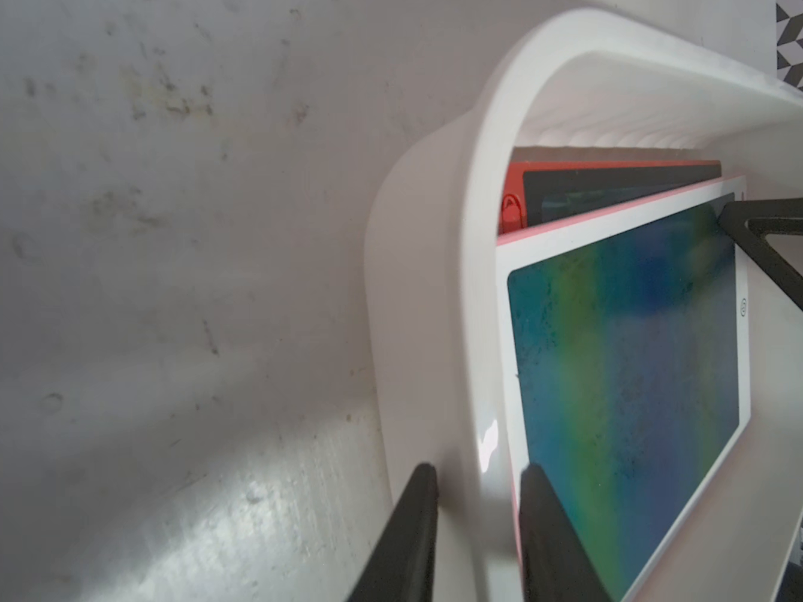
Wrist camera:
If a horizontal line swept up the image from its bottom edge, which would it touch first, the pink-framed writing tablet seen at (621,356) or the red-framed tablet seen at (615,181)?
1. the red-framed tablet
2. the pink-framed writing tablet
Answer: 2
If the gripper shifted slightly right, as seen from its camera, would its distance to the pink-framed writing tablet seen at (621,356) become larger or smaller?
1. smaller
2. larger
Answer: 1
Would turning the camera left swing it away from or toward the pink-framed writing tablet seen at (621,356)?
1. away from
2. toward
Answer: 1
